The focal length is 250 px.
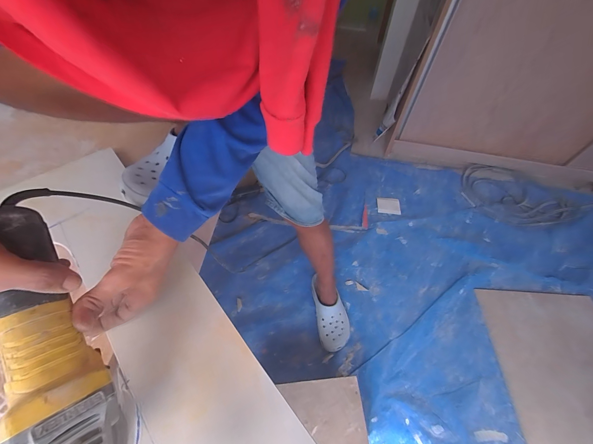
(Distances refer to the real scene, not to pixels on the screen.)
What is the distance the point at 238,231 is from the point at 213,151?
103.8 cm

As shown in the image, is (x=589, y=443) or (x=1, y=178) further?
(x=589, y=443)

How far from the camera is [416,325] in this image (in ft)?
3.105

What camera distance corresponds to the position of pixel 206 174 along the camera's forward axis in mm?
292

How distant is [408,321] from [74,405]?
3.265ft

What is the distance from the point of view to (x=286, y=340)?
92.4 cm

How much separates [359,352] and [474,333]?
1.529 feet

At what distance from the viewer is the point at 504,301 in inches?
39.94

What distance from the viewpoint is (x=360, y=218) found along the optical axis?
1.219 metres

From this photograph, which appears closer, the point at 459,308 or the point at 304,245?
the point at 304,245

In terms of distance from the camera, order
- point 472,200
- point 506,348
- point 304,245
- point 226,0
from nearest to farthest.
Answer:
point 226,0, point 304,245, point 506,348, point 472,200

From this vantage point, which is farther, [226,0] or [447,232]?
[447,232]

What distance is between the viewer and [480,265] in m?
1.091

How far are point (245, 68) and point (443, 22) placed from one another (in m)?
1.209

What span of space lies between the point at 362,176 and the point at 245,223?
695 mm

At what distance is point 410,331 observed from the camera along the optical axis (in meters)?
0.937

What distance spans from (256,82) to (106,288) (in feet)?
0.820

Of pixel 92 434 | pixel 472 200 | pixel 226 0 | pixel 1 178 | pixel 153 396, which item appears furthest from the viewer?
pixel 472 200

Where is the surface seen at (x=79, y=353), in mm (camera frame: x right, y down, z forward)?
(-198, 120, 227)

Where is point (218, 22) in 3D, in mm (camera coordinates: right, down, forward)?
(-58, -149, 185)

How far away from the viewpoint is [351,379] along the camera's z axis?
26.66 inches

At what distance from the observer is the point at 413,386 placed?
33.24 inches

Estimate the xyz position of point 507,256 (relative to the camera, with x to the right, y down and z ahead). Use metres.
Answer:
(1.002, 0.162, 1.180)
